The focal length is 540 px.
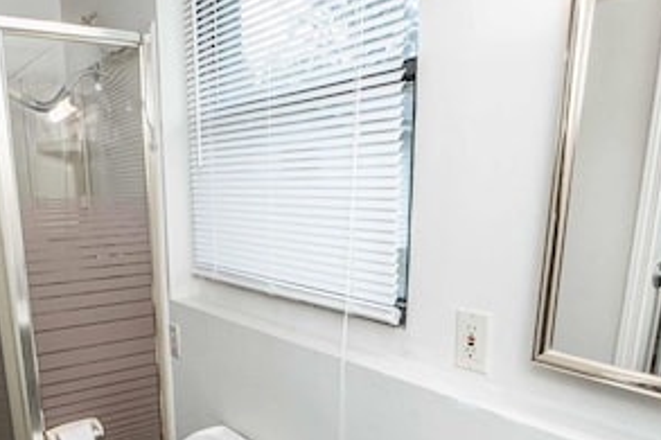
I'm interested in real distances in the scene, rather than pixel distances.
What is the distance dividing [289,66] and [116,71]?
695 mm

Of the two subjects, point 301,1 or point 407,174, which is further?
point 301,1

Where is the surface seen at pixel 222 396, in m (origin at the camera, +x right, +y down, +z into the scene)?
(-0.33, 0.53, 1.52)

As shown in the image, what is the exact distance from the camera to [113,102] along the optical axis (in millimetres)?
1703

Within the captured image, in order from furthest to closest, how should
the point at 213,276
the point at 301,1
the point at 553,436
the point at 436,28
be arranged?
the point at 213,276 → the point at 301,1 → the point at 436,28 → the point at 553,436

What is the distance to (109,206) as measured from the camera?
1653 millimetres

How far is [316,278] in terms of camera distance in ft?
4.18

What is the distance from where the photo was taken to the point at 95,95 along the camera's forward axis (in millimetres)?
1686

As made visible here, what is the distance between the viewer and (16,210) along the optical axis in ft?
4.80

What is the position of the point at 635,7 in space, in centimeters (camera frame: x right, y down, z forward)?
(39, -26, 83)

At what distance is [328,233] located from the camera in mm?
1253

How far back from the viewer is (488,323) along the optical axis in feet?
3.18

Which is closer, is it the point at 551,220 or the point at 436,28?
the point at 551,220

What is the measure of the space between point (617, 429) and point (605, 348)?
0.41 feet

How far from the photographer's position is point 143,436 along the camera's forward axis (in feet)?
5.72

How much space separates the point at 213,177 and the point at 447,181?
81 centimetres

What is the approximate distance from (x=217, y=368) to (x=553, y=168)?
1063 millimetres

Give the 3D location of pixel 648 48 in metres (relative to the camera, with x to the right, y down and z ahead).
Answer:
(0.41, -0.21, 0.83)

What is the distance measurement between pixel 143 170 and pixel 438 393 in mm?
1181

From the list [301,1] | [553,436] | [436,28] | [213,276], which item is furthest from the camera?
[213,276]

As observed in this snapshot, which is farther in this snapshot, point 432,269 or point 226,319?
point 226,319

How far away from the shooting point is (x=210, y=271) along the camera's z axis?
1646 millimetres

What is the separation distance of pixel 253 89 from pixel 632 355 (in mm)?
1033
